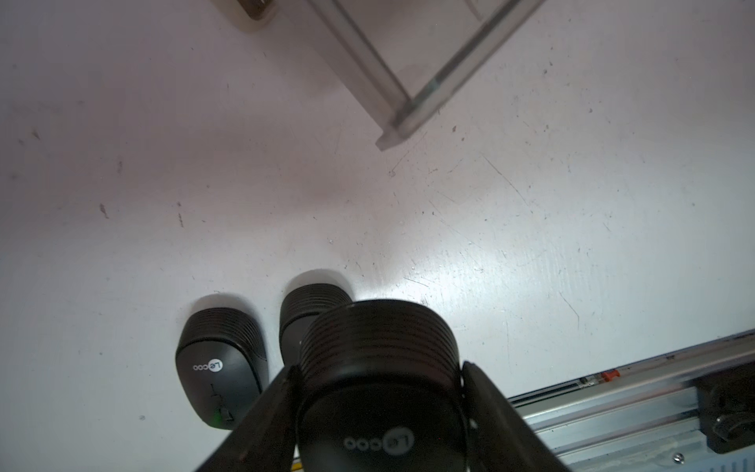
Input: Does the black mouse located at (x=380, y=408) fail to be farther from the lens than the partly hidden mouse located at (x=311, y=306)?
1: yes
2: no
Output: 1: yes
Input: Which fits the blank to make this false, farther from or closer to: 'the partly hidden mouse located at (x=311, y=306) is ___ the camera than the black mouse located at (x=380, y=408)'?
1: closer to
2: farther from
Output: 1: closer to
